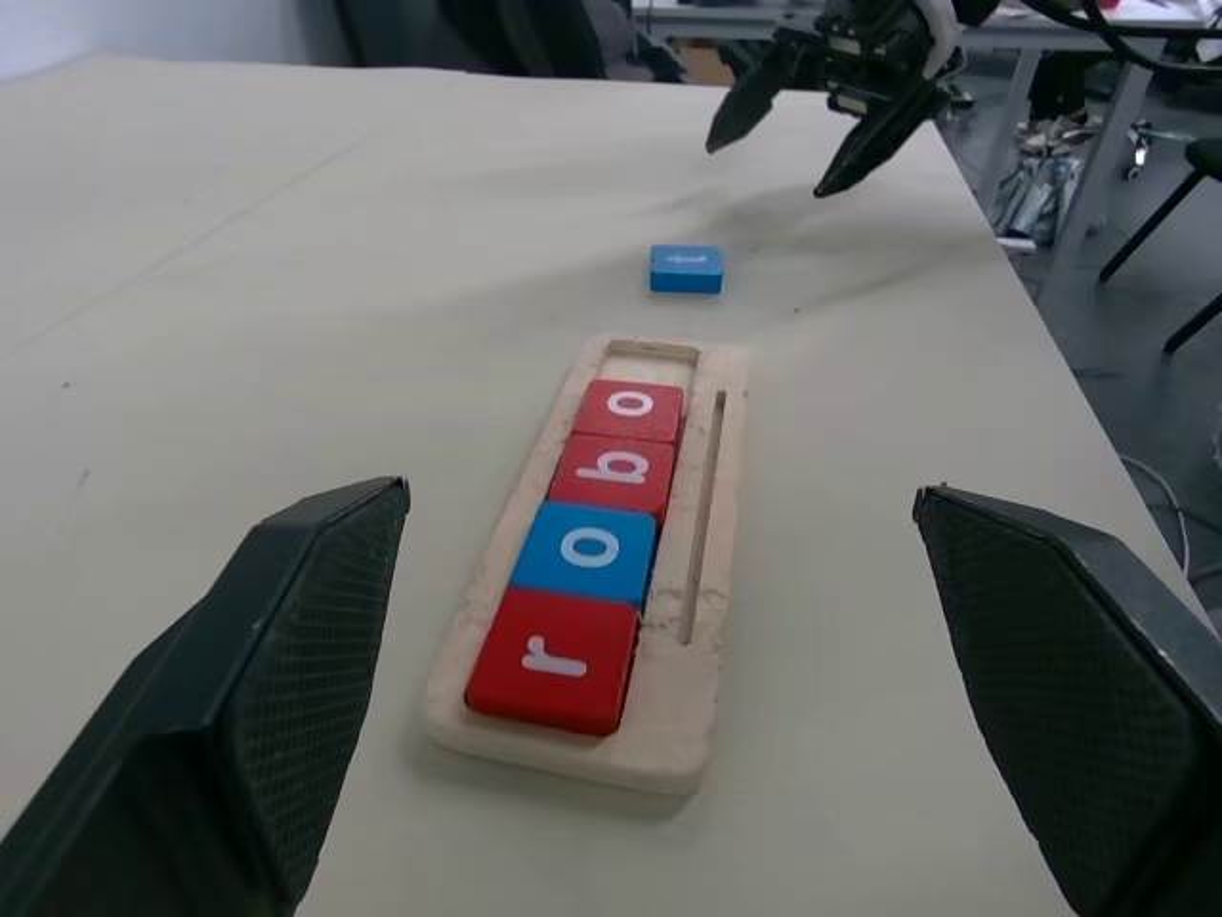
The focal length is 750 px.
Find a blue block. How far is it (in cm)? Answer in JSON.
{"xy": [592, 553], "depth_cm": 17.2}
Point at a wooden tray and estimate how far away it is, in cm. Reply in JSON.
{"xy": [655, 753], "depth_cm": 13.8}
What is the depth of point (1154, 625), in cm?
6.2
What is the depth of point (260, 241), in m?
0.357
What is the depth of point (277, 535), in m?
0.073
